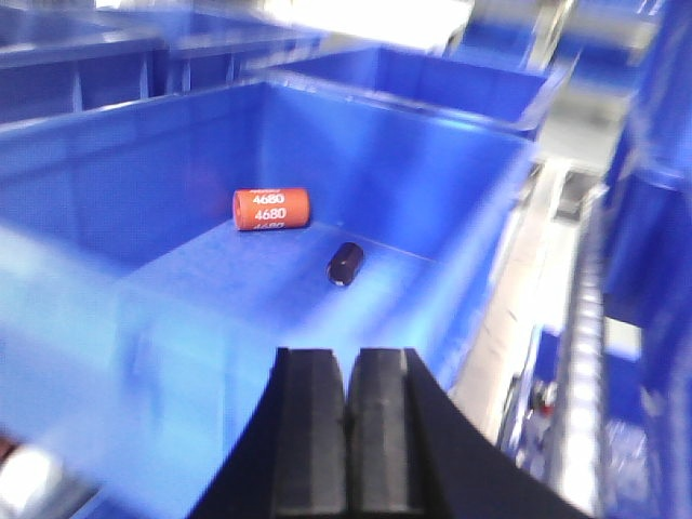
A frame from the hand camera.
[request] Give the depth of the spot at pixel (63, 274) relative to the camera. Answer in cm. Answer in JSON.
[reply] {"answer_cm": 20.9}
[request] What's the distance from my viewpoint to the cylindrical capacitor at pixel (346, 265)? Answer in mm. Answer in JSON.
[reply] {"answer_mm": 532}
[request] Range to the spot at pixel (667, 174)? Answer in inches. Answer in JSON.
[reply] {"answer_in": 18.3}
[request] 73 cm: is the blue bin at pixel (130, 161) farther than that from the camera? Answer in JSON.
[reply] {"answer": false}
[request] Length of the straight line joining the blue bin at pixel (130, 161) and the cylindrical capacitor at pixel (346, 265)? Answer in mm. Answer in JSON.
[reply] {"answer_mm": 218}
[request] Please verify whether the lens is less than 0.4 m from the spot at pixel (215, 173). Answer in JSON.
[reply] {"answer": false}
